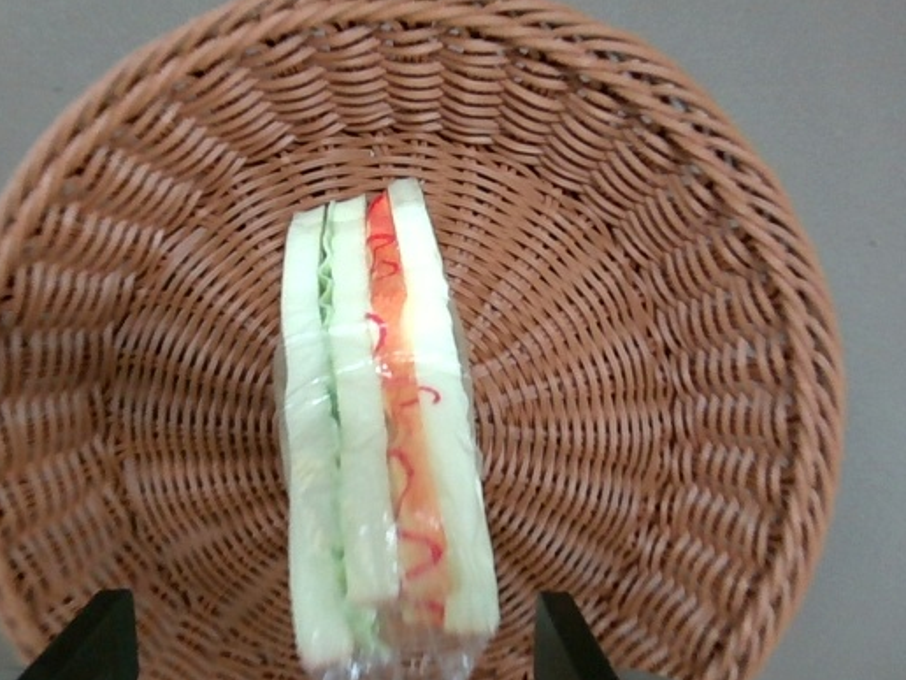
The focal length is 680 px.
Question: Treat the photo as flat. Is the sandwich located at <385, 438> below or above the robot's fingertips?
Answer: The sandwich located at <385, 438> appears above the robot's fingertips in the photo.

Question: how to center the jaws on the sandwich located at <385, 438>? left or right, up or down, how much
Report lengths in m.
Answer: Needs 0.011m right and 0.038m up to point at the sandwich located at <385, 438>.

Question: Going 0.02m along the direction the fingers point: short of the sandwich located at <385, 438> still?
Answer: No.

